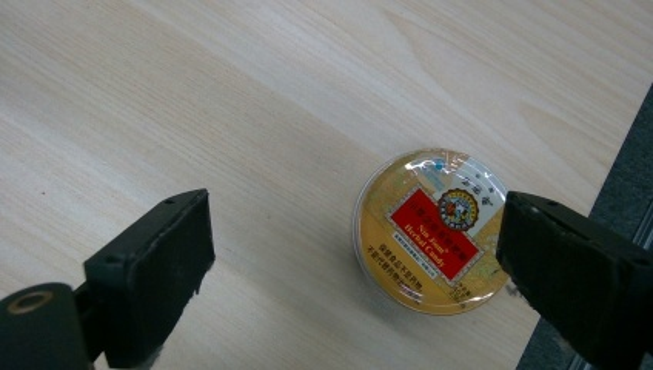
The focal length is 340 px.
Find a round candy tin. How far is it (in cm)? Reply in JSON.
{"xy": [428, 205], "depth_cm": 14.0}
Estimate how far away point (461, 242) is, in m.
0.139
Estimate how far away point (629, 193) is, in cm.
84.3
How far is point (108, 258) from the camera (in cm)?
6.1
